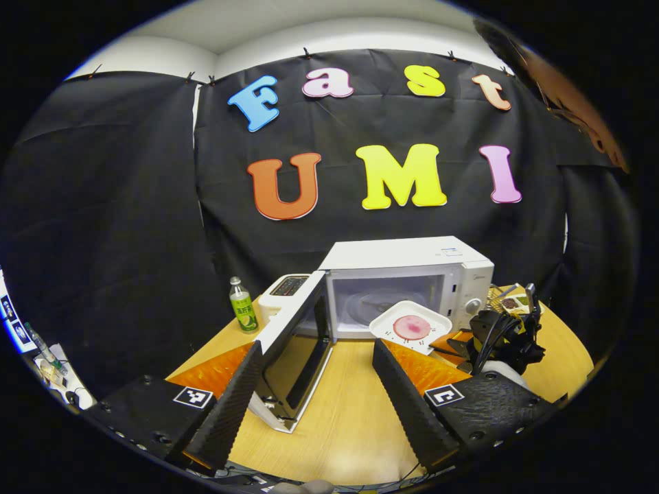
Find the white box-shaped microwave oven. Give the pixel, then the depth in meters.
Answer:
[408,275], 0.442 meters

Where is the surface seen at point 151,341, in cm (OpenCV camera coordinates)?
(-69.4, 41.9, 56.7)

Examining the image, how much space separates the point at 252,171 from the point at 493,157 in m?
1.02

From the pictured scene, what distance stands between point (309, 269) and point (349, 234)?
0.22m

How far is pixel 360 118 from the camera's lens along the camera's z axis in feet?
2.44

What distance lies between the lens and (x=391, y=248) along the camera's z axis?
1.905 feet

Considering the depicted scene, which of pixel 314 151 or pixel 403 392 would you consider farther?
pixel 314 151

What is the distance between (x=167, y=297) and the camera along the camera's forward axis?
2.155 feet

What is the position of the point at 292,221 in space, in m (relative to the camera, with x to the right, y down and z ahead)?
(-0.145, -0.111, 0.838)

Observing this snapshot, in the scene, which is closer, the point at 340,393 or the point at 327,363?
the point at 340,393

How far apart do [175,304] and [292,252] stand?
1.783ft

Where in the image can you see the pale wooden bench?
(346,418)

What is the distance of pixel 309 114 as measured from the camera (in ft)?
2.47

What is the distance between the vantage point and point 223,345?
0.50m

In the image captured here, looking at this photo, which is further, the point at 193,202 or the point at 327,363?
the point at 193,202

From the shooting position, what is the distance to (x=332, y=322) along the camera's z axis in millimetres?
523

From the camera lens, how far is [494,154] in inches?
25.98

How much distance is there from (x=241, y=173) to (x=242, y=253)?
38.1 centimetres

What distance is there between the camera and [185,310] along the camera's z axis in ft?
2.36
